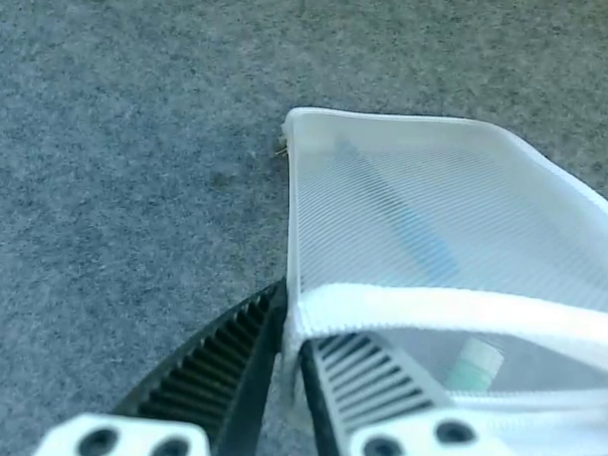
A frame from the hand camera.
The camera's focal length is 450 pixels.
Between the point at column 43, row 89 and the point at column 12, row 303, the one more in the foreground is the point at column 12, row 303.
The camera is separated from the point at column 412, row 62 by 30.6 cm.
The z-distance from the camera to the point at column 412, row 35 is 31.5 cm.
From where the picture was taken, the point at column 336, row 43 is about 31.3 cm away.
Of the two, the point at column 560, row 72 and the point at column 31, row 269, the farther is the point at column 560, row 72.
As the crow flies, the point at column 412, row 35 to the point at column 412, row 62 is 2.3 cm.
The real-world distance between the point at column 12, row 303 and the point at column 336, row 43 is approximately 25.7 cm.
